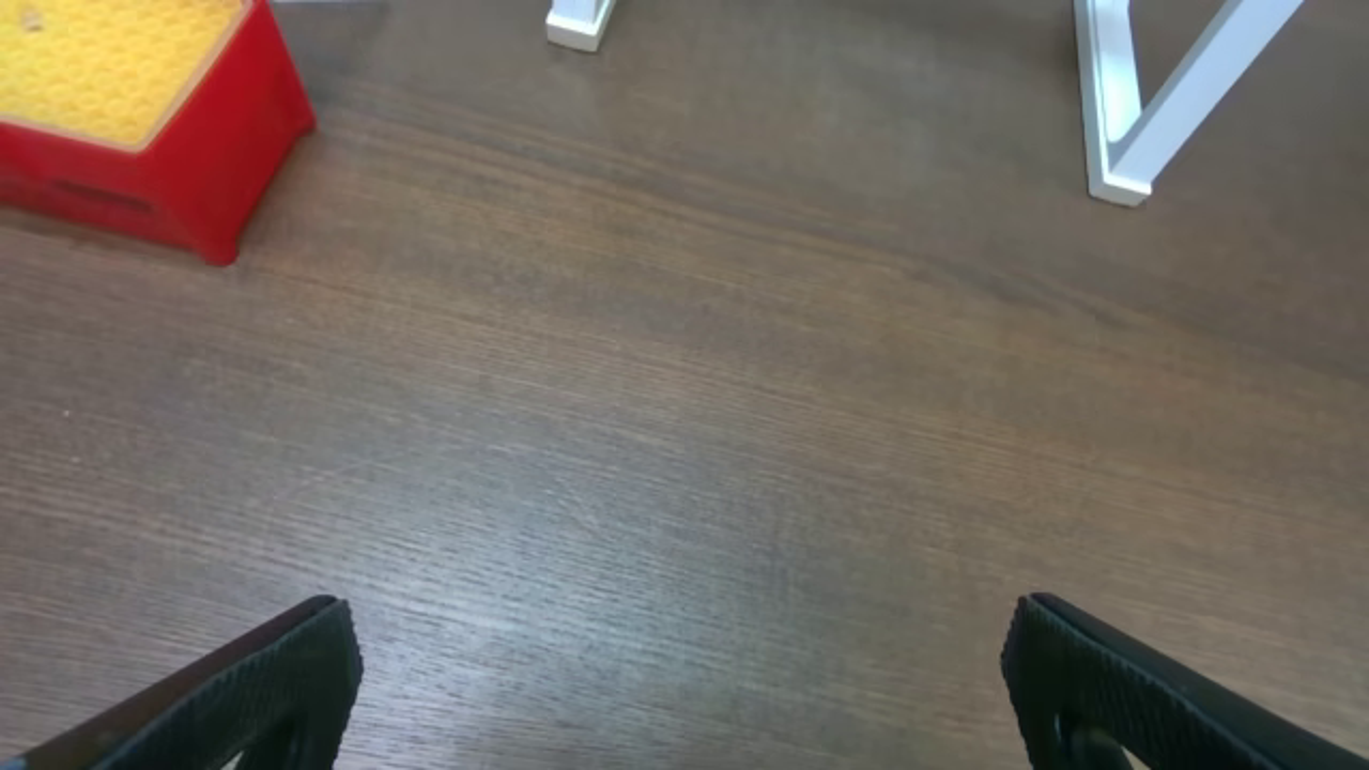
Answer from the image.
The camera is 0.247 m above the table.
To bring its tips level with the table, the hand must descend 0.145 m.
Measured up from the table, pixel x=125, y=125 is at 0.059 m.
